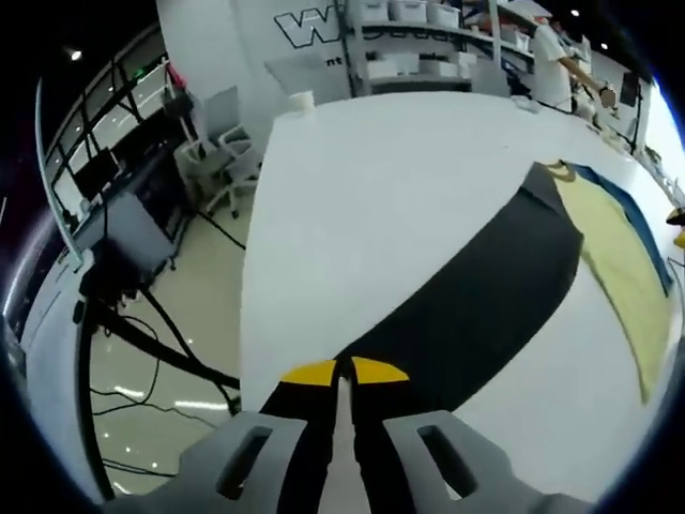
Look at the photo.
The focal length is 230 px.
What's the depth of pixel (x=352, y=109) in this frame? About 60.5 cm from the camera.
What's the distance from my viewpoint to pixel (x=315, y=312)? About 19.7 cm.
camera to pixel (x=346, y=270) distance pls That's 22.2 cm.
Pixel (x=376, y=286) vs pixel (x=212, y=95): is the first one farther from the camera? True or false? False.
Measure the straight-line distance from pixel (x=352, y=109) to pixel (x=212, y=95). The distance is about 185.8 cm.
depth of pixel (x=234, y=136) Pixel (x=234, y=136) sits about 141.4 cm away.
